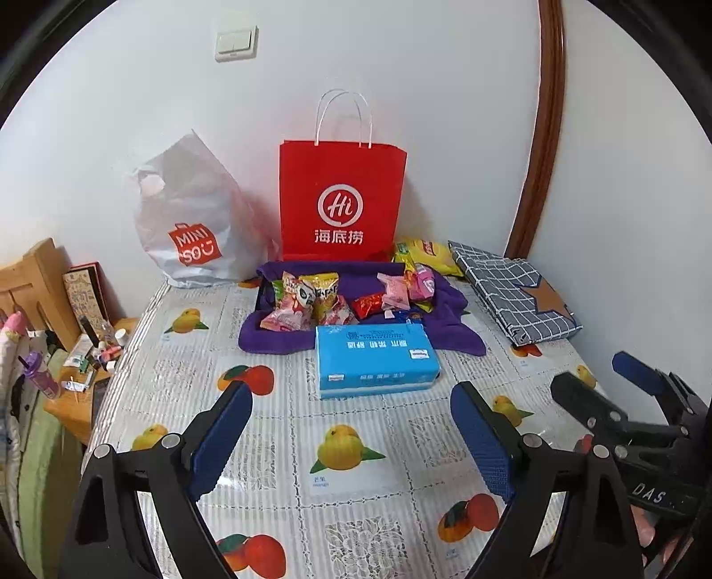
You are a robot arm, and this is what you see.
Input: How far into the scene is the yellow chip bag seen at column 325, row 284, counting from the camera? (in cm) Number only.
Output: 41.7
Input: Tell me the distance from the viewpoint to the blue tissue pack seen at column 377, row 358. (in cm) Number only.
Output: 33.2
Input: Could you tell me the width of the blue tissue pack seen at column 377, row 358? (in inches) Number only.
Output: 3.6
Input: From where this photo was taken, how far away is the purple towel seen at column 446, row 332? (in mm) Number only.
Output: 418
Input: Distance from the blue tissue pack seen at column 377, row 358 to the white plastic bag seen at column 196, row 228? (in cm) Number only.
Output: 37.6
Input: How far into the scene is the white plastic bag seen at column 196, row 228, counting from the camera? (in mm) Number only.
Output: 414
